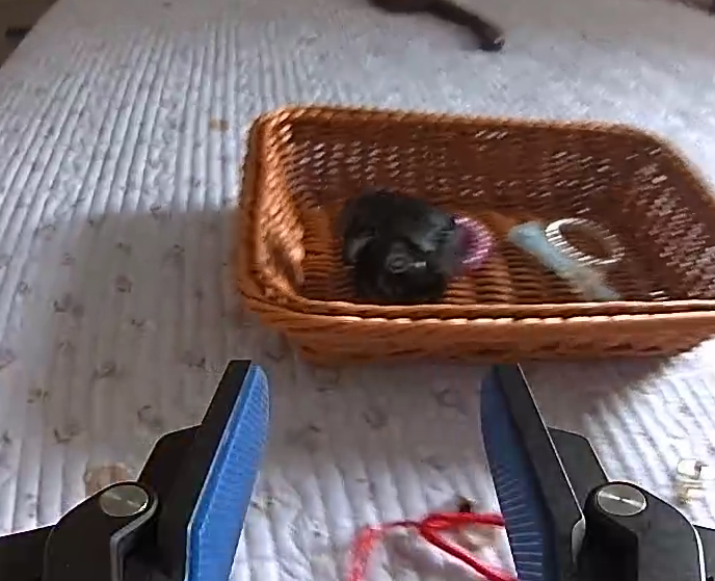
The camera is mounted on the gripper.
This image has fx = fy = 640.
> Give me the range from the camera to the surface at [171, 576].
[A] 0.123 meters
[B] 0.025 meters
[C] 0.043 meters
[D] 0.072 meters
[D] 0.072 meters
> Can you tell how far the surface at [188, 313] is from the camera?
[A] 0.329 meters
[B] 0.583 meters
[A] 0.329 meters
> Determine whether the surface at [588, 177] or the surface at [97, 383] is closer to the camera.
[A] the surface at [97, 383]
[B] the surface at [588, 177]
[A] the surface at [97, 383]
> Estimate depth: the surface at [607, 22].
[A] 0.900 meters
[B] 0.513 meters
[A] 0.900 meters
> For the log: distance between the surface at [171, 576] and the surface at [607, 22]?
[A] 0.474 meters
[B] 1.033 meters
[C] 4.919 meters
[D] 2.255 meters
[B] 1.033 meters
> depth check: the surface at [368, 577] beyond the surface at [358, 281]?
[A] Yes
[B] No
[B] No
